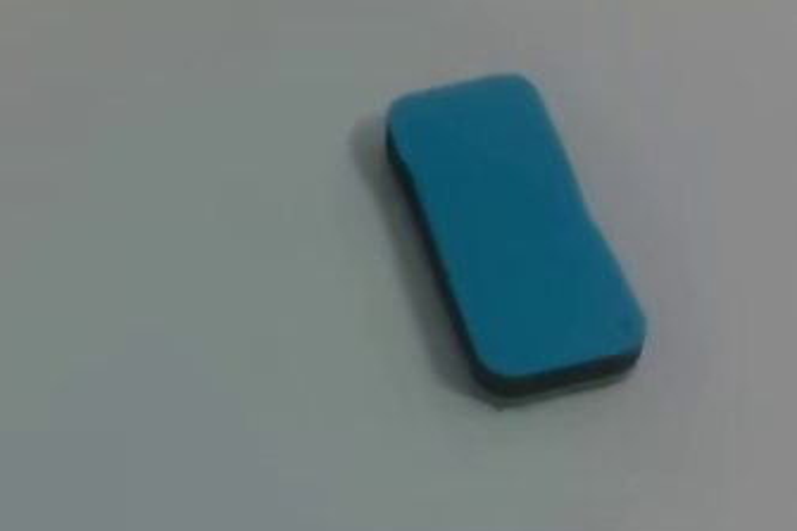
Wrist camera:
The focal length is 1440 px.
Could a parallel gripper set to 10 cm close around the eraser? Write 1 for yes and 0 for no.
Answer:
1
